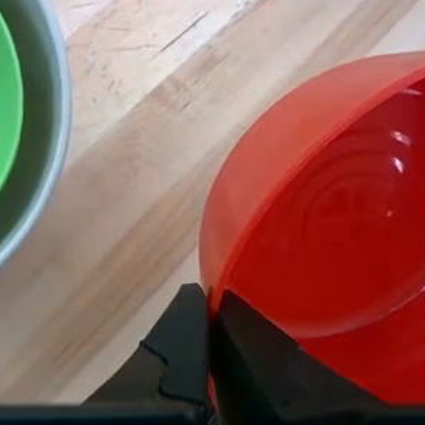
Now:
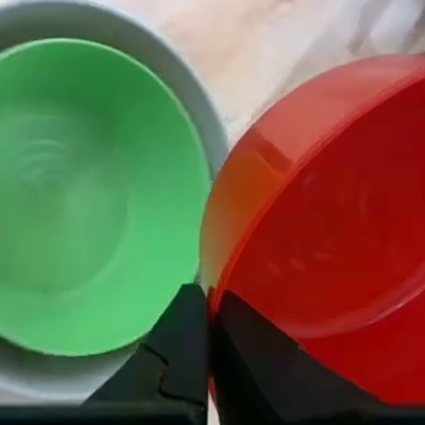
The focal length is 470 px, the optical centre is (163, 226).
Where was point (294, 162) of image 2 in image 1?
moved
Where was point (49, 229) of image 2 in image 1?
out of view
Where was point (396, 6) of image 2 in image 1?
out of view
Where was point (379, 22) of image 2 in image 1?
out of view
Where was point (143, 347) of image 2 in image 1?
on the gripper
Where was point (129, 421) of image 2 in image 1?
on the gripper
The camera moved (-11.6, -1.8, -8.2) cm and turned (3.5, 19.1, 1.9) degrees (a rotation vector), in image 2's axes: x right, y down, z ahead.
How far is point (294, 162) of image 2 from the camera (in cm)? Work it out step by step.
Match in image 1: it moved, so can't triangulate
Depth by eye ≈ 9.5 cm
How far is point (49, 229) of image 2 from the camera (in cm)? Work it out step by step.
Match in image 1: out of view, so can't triangulate
Depth by eye ≈ 22.4 cm
